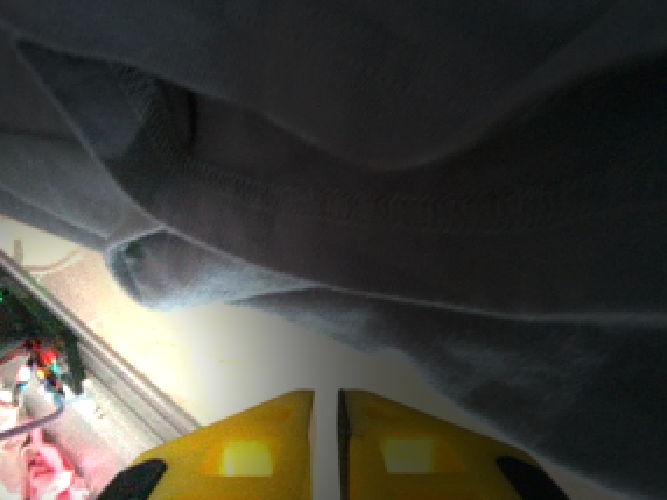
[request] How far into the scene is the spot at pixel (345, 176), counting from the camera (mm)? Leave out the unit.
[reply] 102
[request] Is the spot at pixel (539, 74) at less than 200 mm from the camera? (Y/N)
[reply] Y
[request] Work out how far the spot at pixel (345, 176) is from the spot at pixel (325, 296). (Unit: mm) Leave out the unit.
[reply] 35
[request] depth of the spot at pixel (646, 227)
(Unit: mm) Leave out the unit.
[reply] 81
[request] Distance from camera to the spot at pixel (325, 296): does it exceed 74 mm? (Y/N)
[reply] Y
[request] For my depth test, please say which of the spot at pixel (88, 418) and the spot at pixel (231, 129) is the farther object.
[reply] spot at pixel (88, 418)
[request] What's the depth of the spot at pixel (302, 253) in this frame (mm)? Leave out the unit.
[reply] 104
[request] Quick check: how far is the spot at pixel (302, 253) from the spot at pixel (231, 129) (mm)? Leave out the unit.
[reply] 36
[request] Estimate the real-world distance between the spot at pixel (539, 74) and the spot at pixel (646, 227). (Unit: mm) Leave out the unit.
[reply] 34
